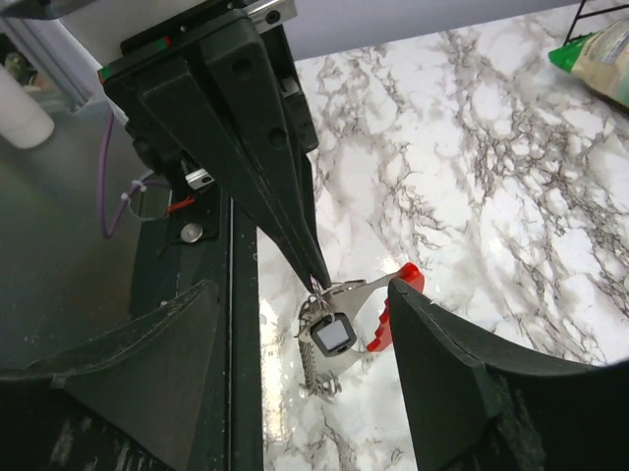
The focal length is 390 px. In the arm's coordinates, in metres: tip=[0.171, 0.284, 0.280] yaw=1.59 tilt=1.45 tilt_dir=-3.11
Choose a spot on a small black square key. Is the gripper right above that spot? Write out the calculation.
Small black square key: pixel (331, 334)
Going straight down, the gripper lands at: (321, 338)
Gap right in the picture ≈ 0.005 m
Gap up in the picture ≈ 0.003 m
Picture right, in the arm's axes = (cos(yaw), sin(yaw)) = (cos(1.59), sin(1.59)) = (-0.019, 1.000)
Picture up, in the arm's axes = (-sin(yaw), cos(yaw)) = (-1.000, -0.019)
Move = gap right × picture right + gap up × picture up = 0.005 × (-0.019, 1.000) + 0.003 × (-1.000, -0.019) = (-0.003, 0.005) m
Goal = tip + move = (0.171, 0.284) + (-0.003, 0.005) = (0.168, 0.289) m
Distance to move = √((-0.003)² + 0.005²) = 0.006 m
Lined up (within 0.02 m)? 0.006 < 0.02, so yes
